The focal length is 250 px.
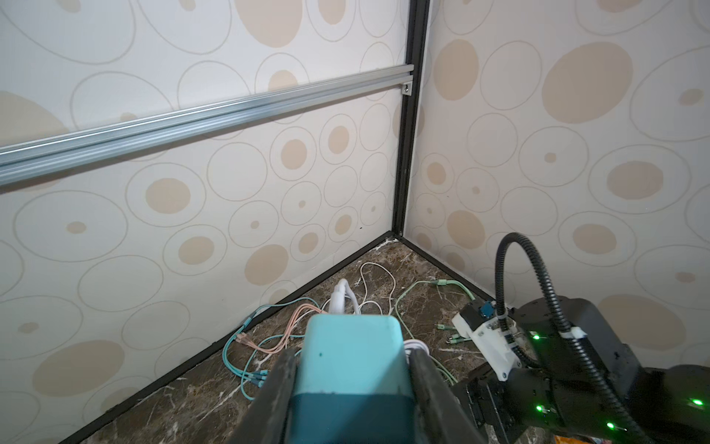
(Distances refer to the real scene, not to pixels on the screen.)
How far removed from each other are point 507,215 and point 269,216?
524 millimetres

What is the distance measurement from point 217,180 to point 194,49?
0.181 metres

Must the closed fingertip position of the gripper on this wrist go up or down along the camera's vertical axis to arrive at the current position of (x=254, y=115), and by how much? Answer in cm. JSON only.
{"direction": "up", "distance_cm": 20.8}

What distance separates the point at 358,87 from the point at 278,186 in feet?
0.812

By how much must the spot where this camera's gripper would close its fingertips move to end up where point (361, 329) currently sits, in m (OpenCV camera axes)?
(0.005, -0.011, 0.005)

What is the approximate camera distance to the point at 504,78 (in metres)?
0.461

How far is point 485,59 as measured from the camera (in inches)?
18.63

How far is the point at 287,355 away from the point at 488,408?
321mm

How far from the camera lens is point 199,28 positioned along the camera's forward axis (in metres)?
0.328

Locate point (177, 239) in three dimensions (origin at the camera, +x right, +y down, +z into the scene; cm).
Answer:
(-30.4, 2.8, 43.3)

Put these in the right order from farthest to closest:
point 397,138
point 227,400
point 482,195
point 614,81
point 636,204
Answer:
point 397,138, point 482,195, point 227,400, point 636,204, point 614,81

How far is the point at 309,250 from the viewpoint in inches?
25.64

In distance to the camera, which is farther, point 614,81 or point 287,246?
point 287,246

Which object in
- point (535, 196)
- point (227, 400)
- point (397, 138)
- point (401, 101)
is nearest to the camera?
point (227, 400)

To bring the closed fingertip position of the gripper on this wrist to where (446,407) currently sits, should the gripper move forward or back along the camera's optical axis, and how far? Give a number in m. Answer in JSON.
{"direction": "back", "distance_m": 0.029}

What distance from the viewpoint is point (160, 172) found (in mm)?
374

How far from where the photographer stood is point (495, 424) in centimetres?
28.7

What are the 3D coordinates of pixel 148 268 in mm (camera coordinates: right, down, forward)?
(-347, 72, 422)

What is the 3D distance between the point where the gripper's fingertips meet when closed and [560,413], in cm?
28.3

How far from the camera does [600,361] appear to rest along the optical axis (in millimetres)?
213

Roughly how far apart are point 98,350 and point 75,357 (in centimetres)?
2.7

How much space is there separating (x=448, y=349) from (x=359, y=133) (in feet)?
1.581

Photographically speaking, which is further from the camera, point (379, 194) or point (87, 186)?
point (379, 194)

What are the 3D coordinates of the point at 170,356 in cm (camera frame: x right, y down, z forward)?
(-37.7, 26.0, 51.5)

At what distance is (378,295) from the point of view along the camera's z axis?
0.621 meters

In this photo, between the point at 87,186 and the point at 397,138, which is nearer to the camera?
the point at 87,186

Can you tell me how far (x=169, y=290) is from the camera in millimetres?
462
